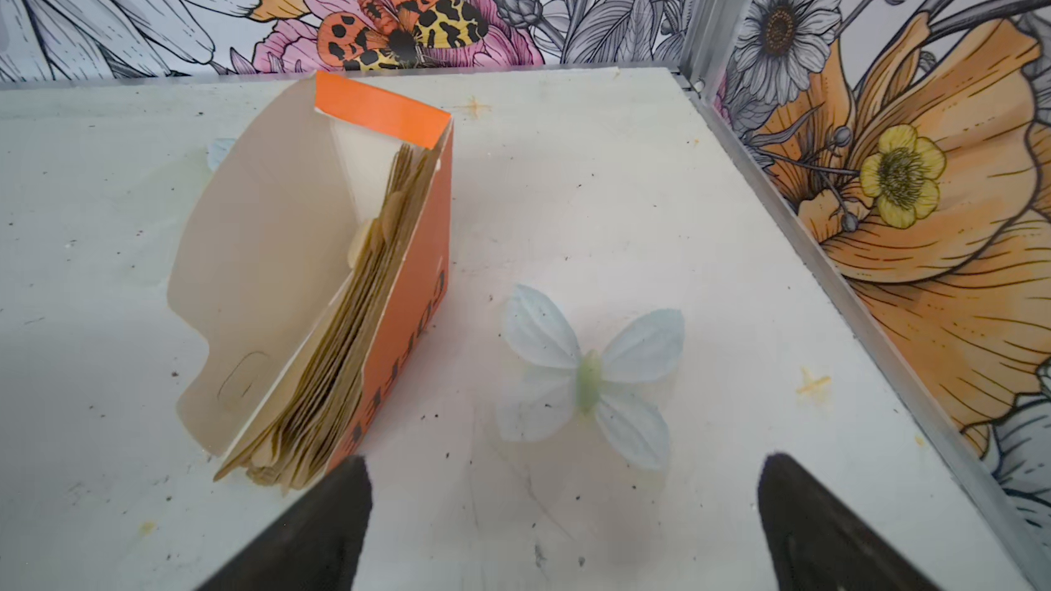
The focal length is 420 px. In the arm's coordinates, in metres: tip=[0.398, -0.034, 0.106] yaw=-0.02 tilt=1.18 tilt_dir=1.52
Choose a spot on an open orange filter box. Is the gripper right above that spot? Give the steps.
Open orange filter box: pixel (403, 291)
Where the gripper would land: (540, 547)
Offset right in the image ≈ -0.055 m
Offset up in the image ≈ 0.062 m
Image right, in the arm's axes = (cos(yaw), sin(yaw)) = (cos(-0.02), sin(-0.02)) = (1.000, -0.020)
Image up, in the arm's axes = (-sin(yaw), cos(yaw)) = (0.020, 1.000)
Move = offset right × image right + offset up × image up = -0.055 × (1.000, -0.020) + 0.062 × (0.020, 1.000) = (-0.054, 0.063) m
New position = tip + move = (0.398, -0.034) + (-0.054, 0.063) = (0.344, 0.029) m
Length of the move = √((-0.054)² + 0.063²) = 0.083 m
Lined up (within 0.02 m)? 0.083 ≥ 0.02, so no
